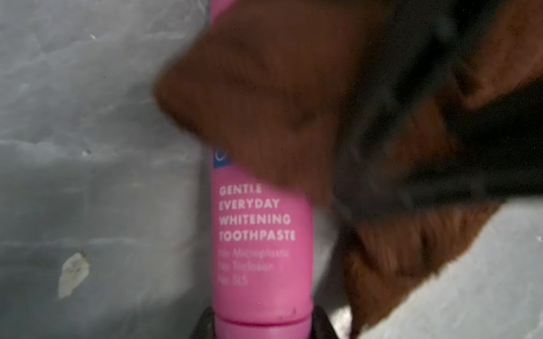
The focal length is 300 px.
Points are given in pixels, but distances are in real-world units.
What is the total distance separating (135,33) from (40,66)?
3.6 cm

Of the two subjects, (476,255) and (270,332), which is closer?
(270,332)

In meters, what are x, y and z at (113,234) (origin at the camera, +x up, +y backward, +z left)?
(-0.020, -0.103, 0.054)

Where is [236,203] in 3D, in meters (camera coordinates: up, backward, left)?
(-0.009, -0.087, 0.010)

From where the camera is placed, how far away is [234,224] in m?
0.087

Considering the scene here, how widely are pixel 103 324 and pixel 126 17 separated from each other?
103mm

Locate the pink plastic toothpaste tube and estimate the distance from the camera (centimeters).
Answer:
[257, 246], 8.5 centimeters

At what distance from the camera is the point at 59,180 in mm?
104

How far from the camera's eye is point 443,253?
9.7 cm

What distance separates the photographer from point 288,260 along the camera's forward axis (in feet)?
0.282

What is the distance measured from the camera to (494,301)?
4.31 inches

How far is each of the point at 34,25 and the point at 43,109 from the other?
32 mm

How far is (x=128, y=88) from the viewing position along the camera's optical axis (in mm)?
109

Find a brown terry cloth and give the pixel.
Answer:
(272, 62)

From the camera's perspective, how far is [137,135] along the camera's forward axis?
4.23 inches

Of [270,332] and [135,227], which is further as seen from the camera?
[135,227]

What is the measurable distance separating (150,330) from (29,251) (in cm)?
4.7

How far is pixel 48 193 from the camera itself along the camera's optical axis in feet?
0.337
